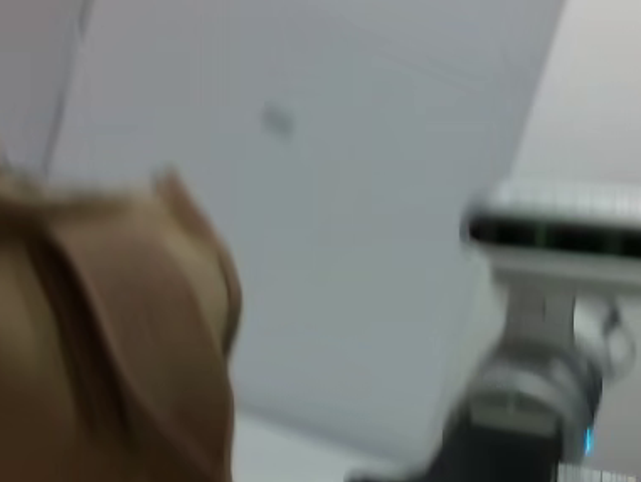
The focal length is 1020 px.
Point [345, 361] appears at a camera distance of 1007mm.
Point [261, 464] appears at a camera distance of 859mm.
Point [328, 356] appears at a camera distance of 1007mm.
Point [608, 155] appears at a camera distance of 1843mm.
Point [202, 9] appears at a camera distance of 970mm.
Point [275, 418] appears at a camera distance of 1017mm.
